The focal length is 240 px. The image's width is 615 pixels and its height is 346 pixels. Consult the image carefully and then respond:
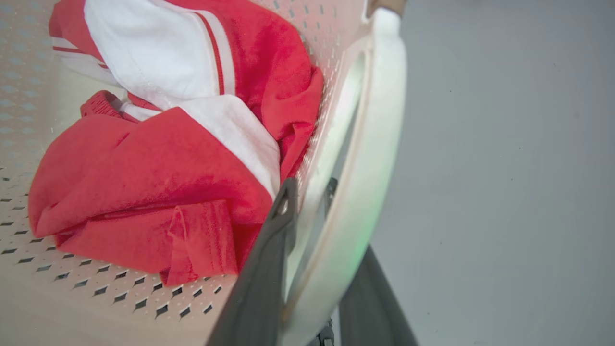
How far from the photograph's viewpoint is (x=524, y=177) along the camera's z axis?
392 millimetres

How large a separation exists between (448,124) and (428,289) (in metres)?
0.271

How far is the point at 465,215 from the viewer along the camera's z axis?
0.356 metres

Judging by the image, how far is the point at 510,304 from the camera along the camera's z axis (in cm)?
34.2

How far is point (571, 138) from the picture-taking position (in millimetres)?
411

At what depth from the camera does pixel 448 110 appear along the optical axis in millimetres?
409

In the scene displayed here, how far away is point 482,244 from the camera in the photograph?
1.142 feet

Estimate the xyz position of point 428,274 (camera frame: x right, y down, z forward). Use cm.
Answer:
(18.1, 15.3, 34.6)

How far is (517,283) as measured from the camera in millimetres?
344

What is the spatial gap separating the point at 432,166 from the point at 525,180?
0.182 metres

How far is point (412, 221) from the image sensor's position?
34.6 cm

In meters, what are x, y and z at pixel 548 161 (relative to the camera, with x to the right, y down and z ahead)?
(0.435, -0.017, 0.408)

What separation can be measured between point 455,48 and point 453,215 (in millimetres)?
289

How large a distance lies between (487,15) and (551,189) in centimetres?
32.2

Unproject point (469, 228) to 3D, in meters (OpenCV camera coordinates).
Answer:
(0.246, 0.086, 0.352)

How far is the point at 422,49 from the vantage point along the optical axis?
0.407m

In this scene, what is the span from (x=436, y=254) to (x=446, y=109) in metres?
0.245

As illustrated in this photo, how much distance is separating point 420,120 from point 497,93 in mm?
151
